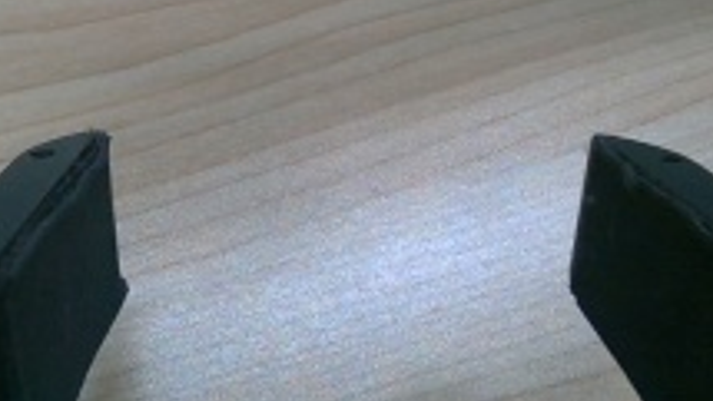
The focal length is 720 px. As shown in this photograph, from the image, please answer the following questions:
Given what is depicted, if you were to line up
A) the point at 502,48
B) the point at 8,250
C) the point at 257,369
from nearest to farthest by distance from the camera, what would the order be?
the point at 8,250
the point at 257,369
the point at 502,48

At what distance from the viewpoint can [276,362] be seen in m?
0.121

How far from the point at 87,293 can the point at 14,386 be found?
0.065ft

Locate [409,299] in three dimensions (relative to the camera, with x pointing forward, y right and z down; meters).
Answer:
(0.132, 0.009, 0.018)

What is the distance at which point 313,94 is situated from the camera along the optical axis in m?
0.149

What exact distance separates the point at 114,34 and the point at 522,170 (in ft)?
0.293

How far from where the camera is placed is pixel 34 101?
0.443 feet

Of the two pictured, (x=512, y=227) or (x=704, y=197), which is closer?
(x=704, y=197)

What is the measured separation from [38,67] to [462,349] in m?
0.098

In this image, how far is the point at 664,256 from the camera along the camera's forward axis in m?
0.087

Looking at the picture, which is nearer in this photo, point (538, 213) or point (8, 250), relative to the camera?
point (8, 250)

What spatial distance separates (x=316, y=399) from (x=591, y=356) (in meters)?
0.052

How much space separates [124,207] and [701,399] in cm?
9.5

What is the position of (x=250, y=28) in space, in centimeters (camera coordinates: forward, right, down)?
(15.5, -2.3, -3.8)

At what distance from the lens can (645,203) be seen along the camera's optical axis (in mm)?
90

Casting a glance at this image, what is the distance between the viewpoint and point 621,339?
0.318 ft

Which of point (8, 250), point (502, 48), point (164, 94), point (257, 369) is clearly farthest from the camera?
point (502, 48)

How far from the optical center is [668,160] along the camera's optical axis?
0.095 meters

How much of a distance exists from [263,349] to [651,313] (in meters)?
0.062

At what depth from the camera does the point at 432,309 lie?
13.2 centimetres

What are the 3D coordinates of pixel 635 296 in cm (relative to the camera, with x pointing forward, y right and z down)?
(9.3, 3.5, 1.2)

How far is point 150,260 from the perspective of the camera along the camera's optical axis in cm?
12.5

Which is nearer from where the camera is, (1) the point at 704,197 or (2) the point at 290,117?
(1) the point at 704,197
